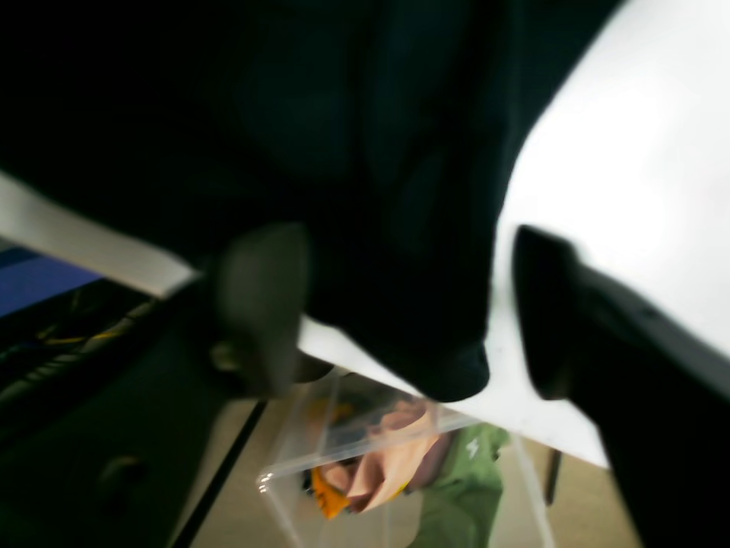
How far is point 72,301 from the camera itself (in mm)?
736

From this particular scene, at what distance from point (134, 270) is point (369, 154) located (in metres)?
0.104

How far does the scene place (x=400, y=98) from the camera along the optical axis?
110mm

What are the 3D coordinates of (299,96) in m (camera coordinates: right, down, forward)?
(-0.017, -0.048, 0.114)

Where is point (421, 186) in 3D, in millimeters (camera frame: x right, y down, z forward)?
(16, -24, 115)

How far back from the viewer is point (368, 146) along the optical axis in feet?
0.377

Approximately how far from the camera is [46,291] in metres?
0.342

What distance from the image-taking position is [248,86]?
114 millimetres

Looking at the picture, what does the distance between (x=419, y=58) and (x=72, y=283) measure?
36.7cm

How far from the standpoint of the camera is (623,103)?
12.3 cm

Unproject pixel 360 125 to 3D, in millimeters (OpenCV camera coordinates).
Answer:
(-1, -40, 113)

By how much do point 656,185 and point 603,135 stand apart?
0.084 feet

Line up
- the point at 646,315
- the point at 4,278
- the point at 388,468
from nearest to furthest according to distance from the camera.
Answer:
the point at 646,315 → the point at 4,278 → the point at 388,468

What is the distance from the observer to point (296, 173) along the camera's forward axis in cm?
12.0

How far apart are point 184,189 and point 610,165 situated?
0.133 m

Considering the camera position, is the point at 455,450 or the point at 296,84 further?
the point at 455,450

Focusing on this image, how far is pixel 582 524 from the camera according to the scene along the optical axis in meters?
1.013

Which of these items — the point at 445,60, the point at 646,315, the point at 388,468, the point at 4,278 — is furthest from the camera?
the point at 388,468

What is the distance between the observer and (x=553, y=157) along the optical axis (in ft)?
0.434

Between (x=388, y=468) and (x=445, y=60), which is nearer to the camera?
(x=445, y=60)

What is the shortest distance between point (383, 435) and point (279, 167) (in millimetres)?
787

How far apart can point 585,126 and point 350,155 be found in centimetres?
7.7

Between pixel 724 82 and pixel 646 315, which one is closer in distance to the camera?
pixel 646 315
